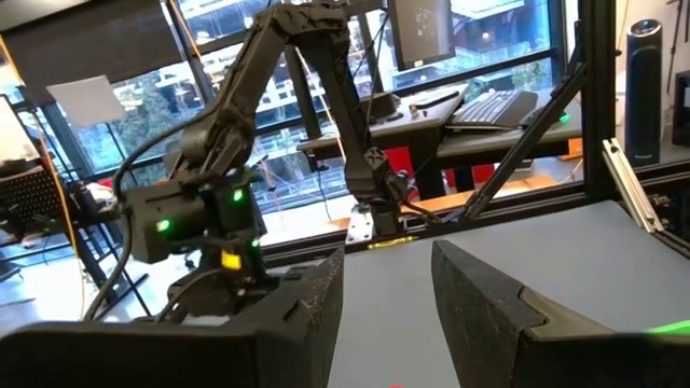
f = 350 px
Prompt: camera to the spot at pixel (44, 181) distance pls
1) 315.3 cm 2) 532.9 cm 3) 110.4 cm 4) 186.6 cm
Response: 4)

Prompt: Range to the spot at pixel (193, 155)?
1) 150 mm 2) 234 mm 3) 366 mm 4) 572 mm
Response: 3)

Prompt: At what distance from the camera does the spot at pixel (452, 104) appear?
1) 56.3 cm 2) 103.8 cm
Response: 2)

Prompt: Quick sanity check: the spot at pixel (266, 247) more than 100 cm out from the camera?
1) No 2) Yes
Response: 1)

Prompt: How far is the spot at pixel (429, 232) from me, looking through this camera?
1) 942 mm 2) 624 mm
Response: 2)

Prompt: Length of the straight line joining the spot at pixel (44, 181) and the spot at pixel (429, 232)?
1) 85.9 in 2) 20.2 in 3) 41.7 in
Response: 1)

